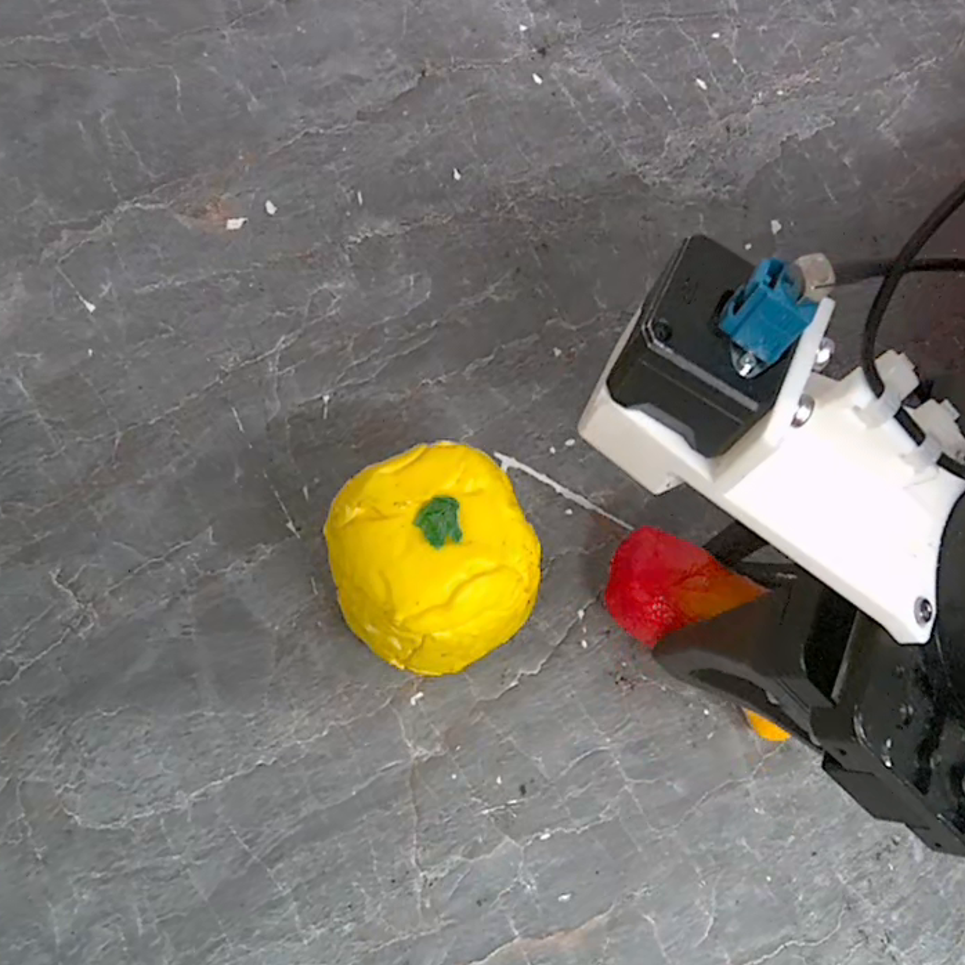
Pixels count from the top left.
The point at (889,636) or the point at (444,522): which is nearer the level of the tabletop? point at (444,522)
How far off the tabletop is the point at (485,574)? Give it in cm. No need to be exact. 6
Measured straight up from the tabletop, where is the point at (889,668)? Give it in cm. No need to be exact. 10
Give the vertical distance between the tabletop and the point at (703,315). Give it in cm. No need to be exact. 13
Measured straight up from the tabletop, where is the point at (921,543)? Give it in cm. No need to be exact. 12
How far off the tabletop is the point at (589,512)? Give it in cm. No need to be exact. 0
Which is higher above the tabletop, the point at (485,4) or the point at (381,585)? point at (381,585)
